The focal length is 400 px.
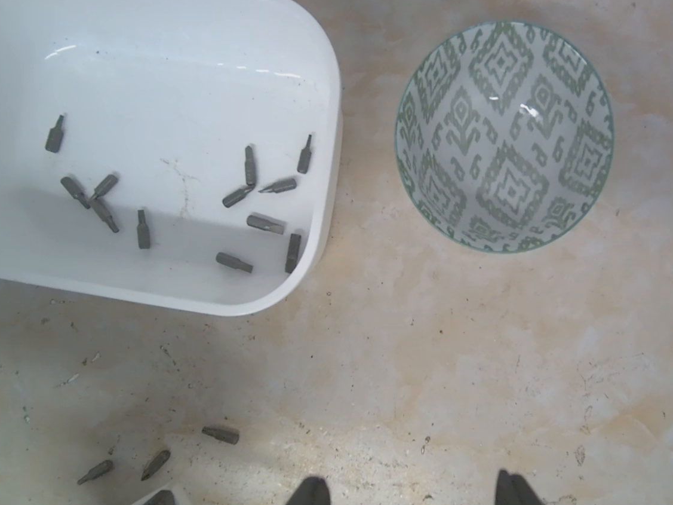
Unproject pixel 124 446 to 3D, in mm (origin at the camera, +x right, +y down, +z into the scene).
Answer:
(-142, 125, 316)

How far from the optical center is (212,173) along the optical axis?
29.9 centimetres

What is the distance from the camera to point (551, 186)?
0.227 m

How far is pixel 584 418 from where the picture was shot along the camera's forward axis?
241mm

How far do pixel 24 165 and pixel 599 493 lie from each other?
17.66 inches

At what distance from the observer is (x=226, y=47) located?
289mm

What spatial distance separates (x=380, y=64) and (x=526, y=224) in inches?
5.65

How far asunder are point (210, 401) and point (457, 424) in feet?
0.558

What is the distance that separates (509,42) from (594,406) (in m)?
0.221

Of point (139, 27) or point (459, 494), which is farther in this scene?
point (139, 27)

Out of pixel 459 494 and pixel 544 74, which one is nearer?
pixel 544 74

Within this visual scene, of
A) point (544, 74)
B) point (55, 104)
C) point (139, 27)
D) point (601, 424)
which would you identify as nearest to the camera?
point (544, 74)

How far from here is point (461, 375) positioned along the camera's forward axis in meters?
0.260

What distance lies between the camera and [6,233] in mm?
297

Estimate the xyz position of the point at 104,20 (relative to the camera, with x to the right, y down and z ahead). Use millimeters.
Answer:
(-147, -143, 298)

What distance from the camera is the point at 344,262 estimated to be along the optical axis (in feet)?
0.917

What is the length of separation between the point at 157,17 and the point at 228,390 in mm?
230

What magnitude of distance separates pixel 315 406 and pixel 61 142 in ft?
0.814

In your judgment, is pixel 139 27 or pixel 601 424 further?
pixel 139 27

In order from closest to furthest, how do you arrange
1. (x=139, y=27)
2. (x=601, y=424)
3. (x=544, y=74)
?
1. (x=544, y=74)
2. (x=601, y=424)
3. (x=139, y=27)

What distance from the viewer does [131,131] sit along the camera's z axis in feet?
1.027

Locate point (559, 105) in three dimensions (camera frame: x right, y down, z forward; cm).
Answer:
(13.5, -8.3, 22.0)

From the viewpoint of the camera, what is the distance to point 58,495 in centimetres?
32.7
